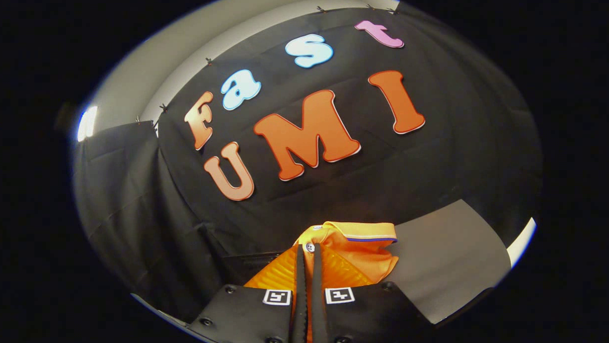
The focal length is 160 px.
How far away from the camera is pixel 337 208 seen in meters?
0.762

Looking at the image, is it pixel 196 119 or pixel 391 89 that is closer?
pixel 391 89

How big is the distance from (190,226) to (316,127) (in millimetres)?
1050

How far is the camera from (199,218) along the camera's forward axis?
924mm

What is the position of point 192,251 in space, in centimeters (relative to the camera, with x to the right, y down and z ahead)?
(-74.1, 58.4, 75.0)

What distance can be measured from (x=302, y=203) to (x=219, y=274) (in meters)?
0.865

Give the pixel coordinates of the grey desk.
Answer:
(448, 258)

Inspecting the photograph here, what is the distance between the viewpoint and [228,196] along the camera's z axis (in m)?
0.903

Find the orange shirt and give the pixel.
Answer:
(351, 260)

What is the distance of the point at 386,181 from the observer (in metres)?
0.663

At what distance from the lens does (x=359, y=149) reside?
652mm

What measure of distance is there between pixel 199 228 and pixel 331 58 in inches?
53.64

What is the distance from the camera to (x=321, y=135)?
26.23 inches

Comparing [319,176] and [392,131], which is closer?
[392,131]

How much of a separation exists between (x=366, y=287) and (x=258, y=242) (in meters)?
1.125

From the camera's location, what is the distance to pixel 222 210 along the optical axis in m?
0.978

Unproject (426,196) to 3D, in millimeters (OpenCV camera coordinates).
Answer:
(599, 129, 626)

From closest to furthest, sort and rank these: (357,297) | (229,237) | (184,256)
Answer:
(357,297), (184,256), (229,237)

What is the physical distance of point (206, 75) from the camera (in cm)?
75.1
